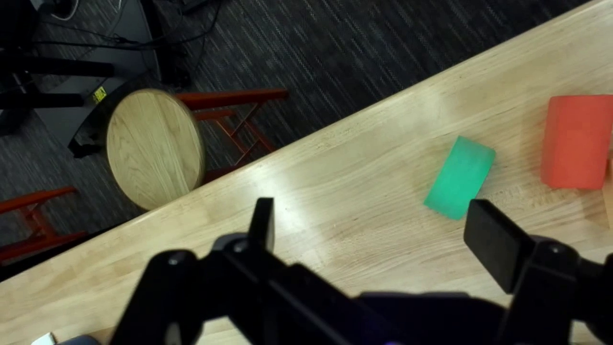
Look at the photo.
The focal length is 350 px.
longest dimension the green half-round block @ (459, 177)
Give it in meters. 0.076
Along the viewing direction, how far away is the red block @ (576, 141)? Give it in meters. 0.285
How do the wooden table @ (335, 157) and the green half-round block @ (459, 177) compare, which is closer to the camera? green half-round block
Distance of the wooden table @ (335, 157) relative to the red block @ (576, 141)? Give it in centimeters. 22.0
